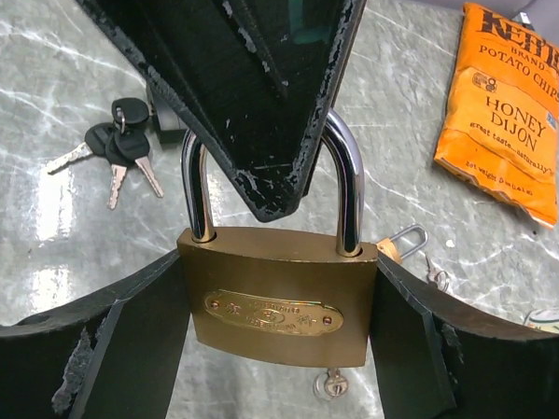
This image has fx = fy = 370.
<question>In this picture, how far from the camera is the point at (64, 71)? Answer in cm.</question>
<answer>31.8</answer>
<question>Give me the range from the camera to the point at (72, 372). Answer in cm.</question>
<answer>6.6</answer>
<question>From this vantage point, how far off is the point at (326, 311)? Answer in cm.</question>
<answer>12.1</answer>
